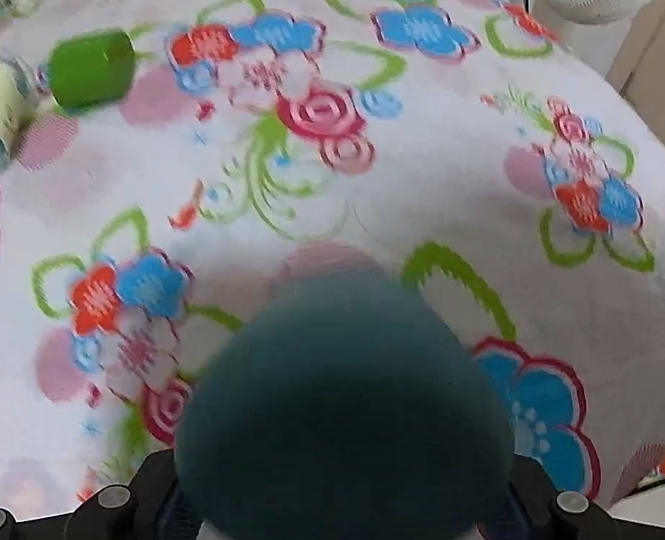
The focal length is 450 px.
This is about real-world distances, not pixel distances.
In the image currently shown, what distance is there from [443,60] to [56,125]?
0.916ft

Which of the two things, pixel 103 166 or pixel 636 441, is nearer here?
pixel 636 441

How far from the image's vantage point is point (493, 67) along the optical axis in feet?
0.930

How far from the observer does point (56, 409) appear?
17.4 cm

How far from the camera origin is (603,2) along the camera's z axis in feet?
1.659

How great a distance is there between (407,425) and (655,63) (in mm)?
1363

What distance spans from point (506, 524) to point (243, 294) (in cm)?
15.4

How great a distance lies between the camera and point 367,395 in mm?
71

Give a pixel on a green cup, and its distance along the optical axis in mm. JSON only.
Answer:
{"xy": [89, 69], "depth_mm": 234}

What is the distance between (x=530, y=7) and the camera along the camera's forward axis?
0.621 m

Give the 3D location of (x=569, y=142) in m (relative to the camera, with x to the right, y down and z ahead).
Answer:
(0.153, -0.085, 0.251)

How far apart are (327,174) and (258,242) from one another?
2.09 inches

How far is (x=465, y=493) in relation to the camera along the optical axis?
0.074 metres

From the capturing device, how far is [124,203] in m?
0.228

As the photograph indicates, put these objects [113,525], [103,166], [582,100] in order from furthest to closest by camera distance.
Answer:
[582,100] > [103,166] > [113,525]

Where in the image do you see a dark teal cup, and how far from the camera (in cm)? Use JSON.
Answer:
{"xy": [344, 420], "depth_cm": 7.0}

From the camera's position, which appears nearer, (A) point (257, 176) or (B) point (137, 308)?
(B) point (137, 308)

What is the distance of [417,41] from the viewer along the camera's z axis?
0.968 ft

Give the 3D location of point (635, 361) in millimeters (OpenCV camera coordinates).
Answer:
(154, 44, 184)
